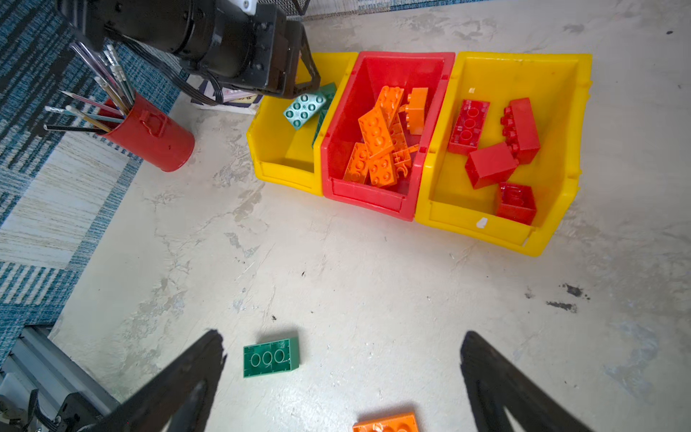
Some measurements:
### As a diptych made by cutting this image in two, which panel omits the yellow bin at (495, 78), right or left?
left

### When handing tools across in bottom-to-top image order, which of the green brick at (270, 357) or the orange lego at (356, 170) passes over first?
the green brick

